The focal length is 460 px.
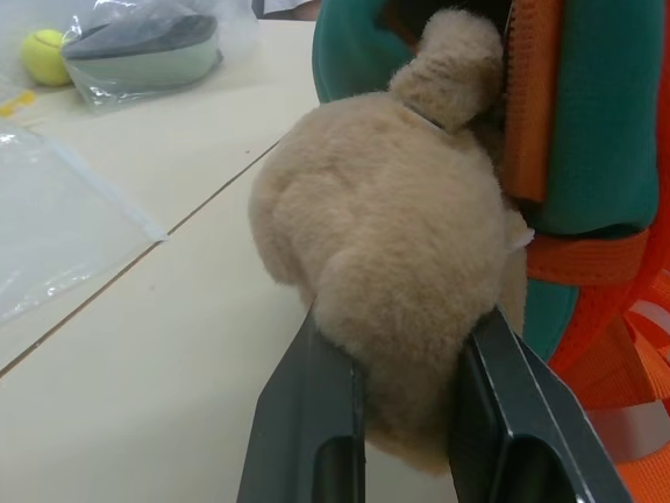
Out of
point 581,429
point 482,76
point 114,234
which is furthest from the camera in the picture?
point 114,234

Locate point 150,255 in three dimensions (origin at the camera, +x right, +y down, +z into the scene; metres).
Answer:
(-0.110, 0.003, 0.275)

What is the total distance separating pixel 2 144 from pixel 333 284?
0.423 metres

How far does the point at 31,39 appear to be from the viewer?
0.488 meters

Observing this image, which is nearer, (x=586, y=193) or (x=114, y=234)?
(x=586, y=193)

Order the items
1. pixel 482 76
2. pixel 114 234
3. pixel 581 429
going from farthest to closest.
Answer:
pixel 114 234 → pixel 482 76 → pixel 581 429

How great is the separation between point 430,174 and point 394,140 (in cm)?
1.0

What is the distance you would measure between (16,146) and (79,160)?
61 millimetres

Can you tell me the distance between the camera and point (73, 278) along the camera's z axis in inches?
10.31

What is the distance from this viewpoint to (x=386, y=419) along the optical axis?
6.8 centimetres

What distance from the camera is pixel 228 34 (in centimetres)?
50.8

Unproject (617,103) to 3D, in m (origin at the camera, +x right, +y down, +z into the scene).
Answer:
(0.047, -0.025, 0.075)

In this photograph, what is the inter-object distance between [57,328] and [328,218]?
21.7 cm

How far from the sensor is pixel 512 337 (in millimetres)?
65

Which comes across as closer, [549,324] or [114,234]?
[549,324]

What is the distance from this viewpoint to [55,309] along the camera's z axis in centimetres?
24.5

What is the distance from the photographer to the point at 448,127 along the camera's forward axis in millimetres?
82

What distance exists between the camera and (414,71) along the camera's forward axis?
8.3 cm

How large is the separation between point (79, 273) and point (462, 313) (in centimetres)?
26.0

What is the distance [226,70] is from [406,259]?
0.508m

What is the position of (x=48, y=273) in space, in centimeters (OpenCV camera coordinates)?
(-16.7, 1.3, 26.7)

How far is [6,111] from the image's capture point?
43.4 cm

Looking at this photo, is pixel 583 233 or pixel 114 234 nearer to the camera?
pixel 583 233
